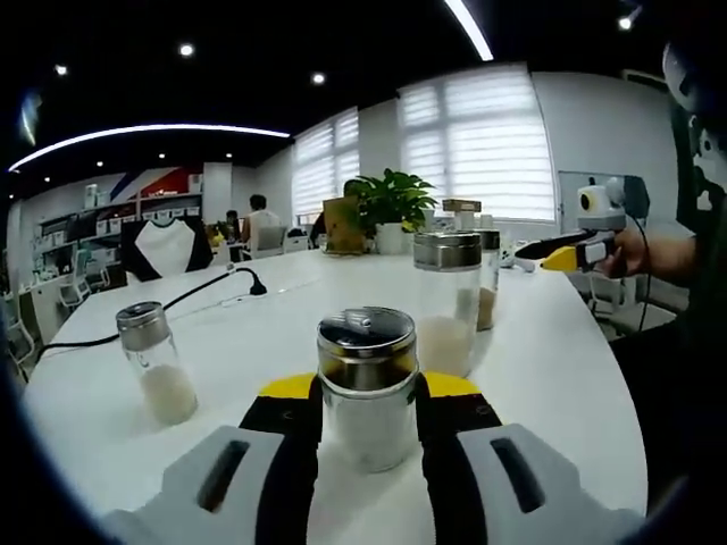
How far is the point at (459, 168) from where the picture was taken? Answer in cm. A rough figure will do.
Around 225 cm.
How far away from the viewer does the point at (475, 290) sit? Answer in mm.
Looks like 167 mm.
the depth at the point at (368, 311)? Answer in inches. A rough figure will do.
Roughly 4 in from the viewpoint.
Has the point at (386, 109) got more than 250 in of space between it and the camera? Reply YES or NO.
NO
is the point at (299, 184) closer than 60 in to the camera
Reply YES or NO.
NO
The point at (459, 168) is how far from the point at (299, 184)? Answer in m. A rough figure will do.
Looks like 2.86 m.
